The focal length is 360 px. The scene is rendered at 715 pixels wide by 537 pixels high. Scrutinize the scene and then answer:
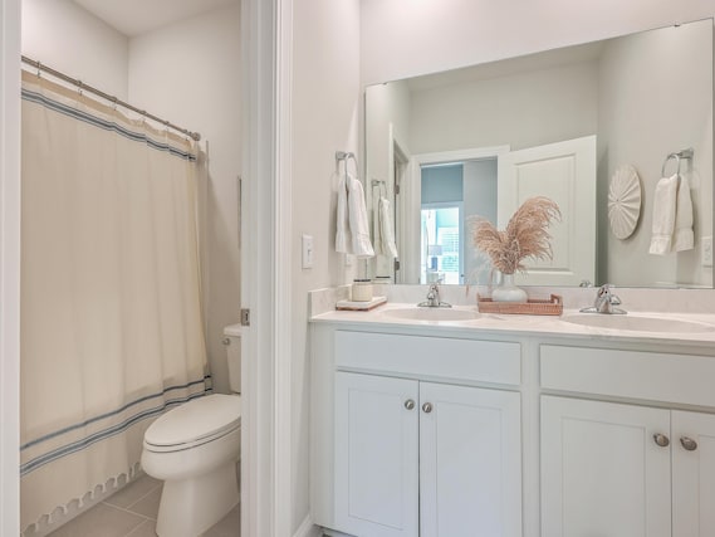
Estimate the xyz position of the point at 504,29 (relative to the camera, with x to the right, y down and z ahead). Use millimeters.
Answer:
(678, -1101, 1676)

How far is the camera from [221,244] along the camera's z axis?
2177 mm

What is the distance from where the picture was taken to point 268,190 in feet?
3.69

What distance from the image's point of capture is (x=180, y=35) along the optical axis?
2.20 metres

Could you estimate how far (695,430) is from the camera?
0.96m

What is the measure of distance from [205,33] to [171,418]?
2111 millimetres

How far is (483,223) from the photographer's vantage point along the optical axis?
1.66 meters

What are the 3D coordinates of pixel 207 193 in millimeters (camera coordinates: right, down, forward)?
(-893, -451, 2175)

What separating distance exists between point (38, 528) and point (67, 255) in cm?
107

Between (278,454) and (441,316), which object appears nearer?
(278,454)

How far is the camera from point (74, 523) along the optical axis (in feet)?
5.02

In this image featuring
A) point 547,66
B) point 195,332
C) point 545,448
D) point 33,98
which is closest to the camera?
point 545,448

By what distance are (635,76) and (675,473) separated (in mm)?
1469

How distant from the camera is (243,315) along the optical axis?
116 centimetres

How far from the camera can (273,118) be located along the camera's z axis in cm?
112

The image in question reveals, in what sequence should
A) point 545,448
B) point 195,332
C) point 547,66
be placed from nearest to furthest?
point 545,448
point 547,66
point 195,332

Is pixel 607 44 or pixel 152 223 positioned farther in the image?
pixel 152 223

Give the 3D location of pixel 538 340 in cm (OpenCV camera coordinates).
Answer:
(55, 22, 110)

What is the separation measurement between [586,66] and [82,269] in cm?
231

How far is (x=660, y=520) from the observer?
3.28ft

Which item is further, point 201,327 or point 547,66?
point 201,327

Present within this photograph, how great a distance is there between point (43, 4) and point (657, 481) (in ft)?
10.8

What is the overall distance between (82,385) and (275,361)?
975mm
